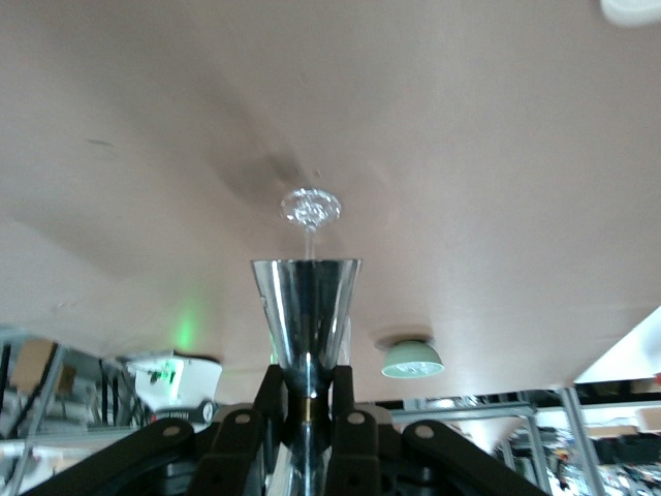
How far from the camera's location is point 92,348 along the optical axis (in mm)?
864

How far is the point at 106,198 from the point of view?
43.0 centimetres

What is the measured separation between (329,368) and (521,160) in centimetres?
34.5

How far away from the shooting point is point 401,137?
14.44 inches

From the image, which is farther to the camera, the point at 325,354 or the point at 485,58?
the point at 485,58

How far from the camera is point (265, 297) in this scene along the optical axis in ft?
0.447

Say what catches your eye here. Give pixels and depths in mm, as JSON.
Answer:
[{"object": "shiny metal cone-shaped cup", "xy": [307, 310], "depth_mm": 129}]

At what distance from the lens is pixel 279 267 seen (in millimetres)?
128

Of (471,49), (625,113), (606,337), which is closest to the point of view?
(471,49)

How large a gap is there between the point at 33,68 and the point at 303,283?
1.014ft

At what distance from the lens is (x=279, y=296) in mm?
131

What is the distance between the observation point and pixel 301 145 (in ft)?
1.217

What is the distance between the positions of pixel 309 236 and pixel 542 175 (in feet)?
0.881

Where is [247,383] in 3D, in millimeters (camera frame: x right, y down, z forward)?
(-258, 393, 1193)

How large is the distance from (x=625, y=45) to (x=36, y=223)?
59.9 cm

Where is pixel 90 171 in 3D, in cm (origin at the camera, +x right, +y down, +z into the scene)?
(-24.0, -8.0, 39.1)

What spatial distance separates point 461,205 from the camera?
18.03 inches

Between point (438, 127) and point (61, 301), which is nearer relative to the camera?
point (438, 127)
